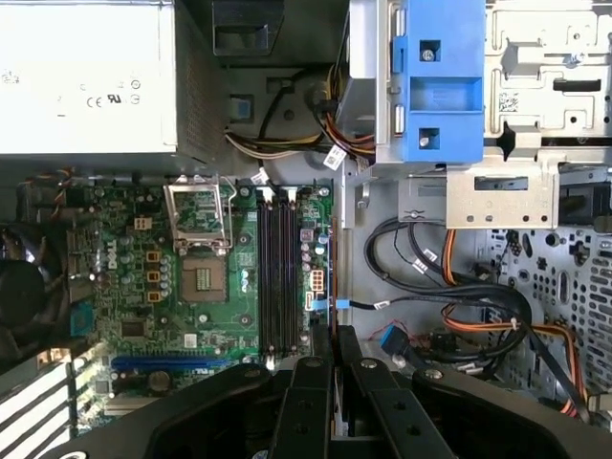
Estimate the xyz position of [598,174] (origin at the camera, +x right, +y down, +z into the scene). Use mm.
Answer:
(162, -33, 208)

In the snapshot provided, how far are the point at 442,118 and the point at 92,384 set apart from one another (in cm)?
37.3

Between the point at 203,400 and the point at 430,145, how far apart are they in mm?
159

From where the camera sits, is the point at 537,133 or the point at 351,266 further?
the point at 351,266

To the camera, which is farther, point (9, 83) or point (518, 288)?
point (518, 288)

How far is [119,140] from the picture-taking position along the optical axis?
0.198 m

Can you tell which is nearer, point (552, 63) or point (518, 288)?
point (552, 63)

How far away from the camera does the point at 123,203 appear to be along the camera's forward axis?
0.341 m

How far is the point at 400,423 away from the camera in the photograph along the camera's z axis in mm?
81

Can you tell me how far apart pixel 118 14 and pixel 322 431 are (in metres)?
0.219

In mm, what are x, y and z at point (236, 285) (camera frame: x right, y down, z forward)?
(-64, 47, 347)

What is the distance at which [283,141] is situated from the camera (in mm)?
342

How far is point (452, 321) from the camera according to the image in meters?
0.321

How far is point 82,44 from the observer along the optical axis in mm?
195

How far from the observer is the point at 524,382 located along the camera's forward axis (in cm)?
30.0

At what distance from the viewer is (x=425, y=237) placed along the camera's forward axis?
355 millimetres

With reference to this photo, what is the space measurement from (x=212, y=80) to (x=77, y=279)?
0.218 m
